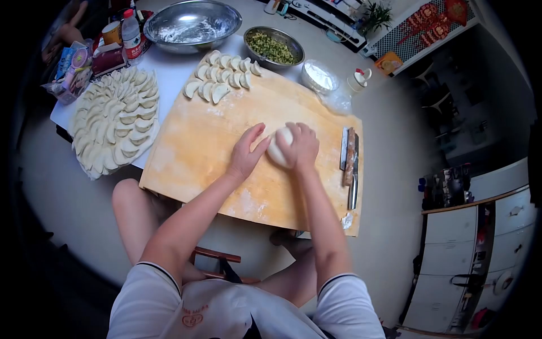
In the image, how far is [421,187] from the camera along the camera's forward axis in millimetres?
1821

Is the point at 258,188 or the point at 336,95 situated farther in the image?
the point at 336,95

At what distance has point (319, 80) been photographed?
26.03 inches

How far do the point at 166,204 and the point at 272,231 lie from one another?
22.90 inches

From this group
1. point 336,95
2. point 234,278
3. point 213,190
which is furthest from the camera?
point 336,95

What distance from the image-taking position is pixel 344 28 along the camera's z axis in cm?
155.3

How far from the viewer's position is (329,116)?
61.9 cm

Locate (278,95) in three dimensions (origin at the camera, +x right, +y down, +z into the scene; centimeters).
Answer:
(0.0, -22.8, 54.3)

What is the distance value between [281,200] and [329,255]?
19.6 centimetres

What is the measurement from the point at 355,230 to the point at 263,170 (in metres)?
0.389

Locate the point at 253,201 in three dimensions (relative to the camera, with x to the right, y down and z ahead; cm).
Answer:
(-6.0, 9.4, 42.5)

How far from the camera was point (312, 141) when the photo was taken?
448 millimetres

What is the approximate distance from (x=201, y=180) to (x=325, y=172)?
379 mm

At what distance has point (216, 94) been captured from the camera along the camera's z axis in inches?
16.89

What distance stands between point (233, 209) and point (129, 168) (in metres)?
0.396

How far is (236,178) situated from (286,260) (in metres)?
0.425

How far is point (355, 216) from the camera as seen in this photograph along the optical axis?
54.9 centimetres

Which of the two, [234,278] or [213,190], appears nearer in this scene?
[213,190]

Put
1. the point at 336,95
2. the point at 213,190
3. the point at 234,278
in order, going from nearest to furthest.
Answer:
1. the point at 213,190
2. the point at 234,278
3. the point at 336,95

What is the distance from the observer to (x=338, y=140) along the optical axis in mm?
606

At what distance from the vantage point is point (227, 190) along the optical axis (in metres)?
0.368

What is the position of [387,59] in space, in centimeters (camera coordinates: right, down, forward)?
(172.9, -165.6, 194.2)

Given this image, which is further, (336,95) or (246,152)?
(336,95)
